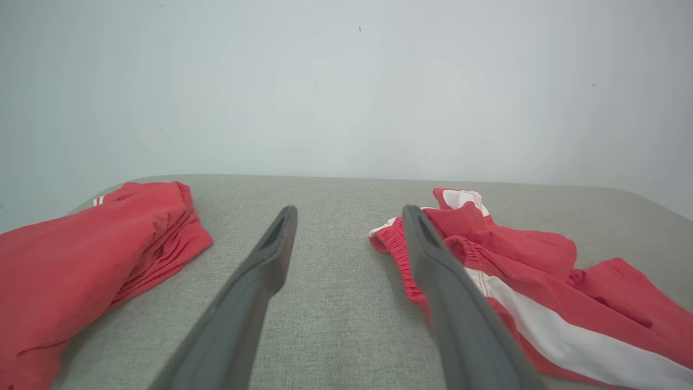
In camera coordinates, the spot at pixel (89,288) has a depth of 16.8 cm.
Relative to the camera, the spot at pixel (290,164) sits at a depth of 60.0 cm.
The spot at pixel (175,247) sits 23.9 cm from the camera.
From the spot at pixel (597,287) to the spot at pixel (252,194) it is 38.5 cm.
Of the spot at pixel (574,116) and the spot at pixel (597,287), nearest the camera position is the spot at pixel (597,287).
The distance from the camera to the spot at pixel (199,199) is 35.3 cm.
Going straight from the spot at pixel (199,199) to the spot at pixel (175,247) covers 12.7 cm.
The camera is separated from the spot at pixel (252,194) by 36.9 cm.
